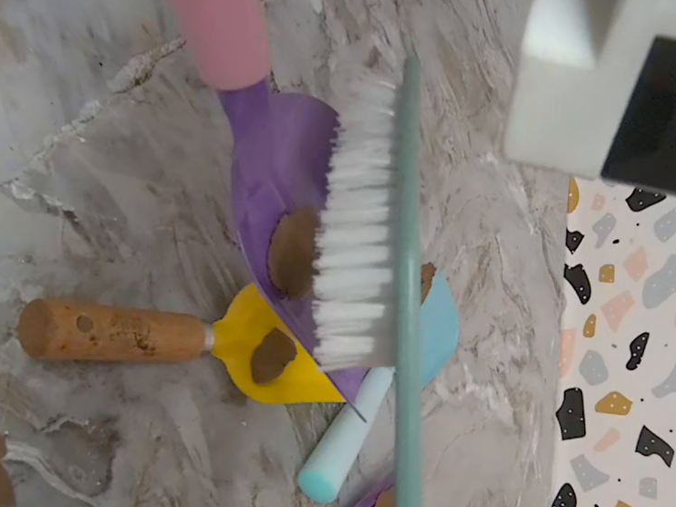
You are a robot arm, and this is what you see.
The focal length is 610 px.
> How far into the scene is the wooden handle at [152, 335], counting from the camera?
roughly 28.2 cm
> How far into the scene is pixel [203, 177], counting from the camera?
roughly 34.4 cm
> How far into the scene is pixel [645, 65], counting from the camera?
roughly 9.9 cm
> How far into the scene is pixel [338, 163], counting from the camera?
roughly 13.2 cm
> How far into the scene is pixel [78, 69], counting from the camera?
roughly 30.2 cm
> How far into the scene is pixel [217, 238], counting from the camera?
roughly 34.6 cm
